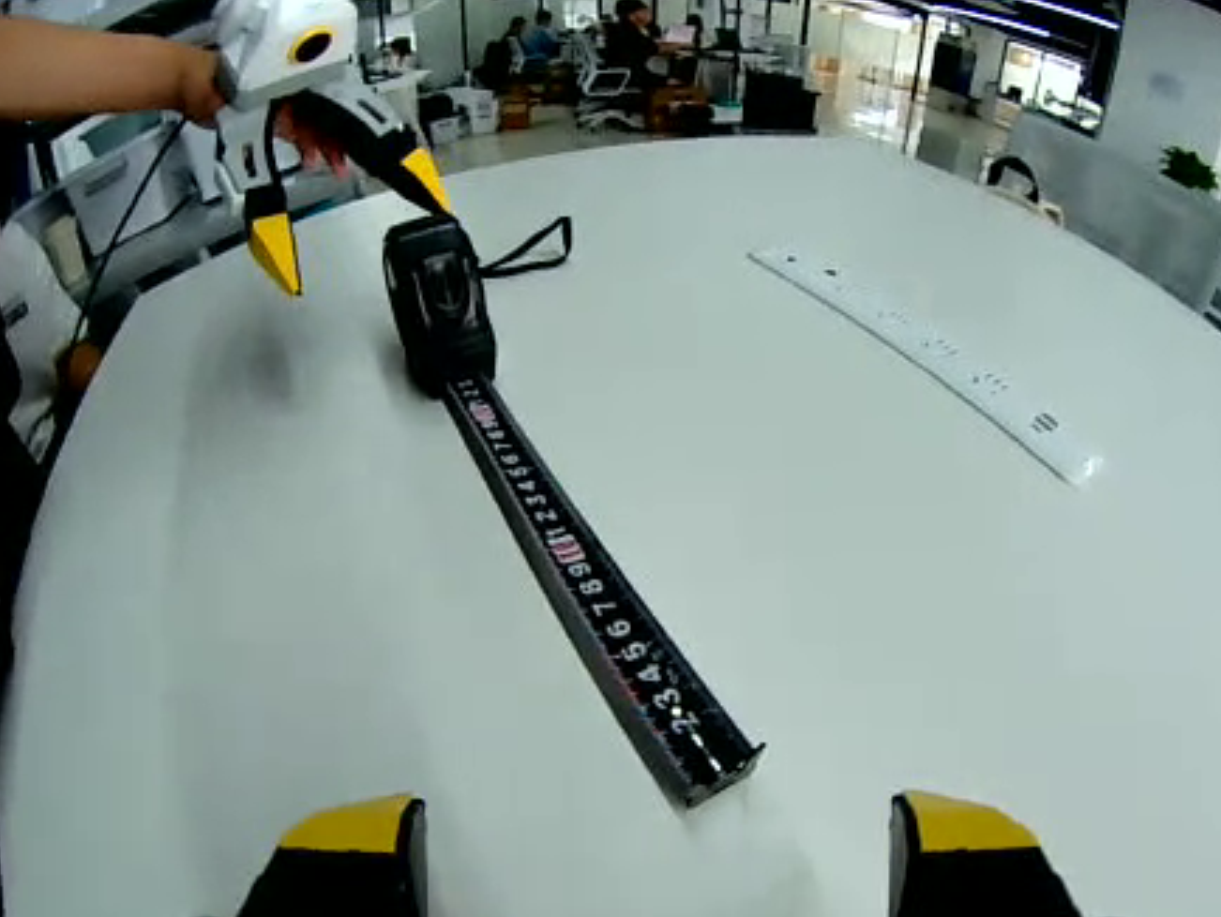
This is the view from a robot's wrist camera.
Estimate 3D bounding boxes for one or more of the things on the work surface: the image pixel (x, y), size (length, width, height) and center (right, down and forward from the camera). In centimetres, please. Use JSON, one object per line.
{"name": "black tape measure", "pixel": [676, 724], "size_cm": [27.7, 4.5, 7.8], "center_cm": [-3.3, -1.0, 22.2]}

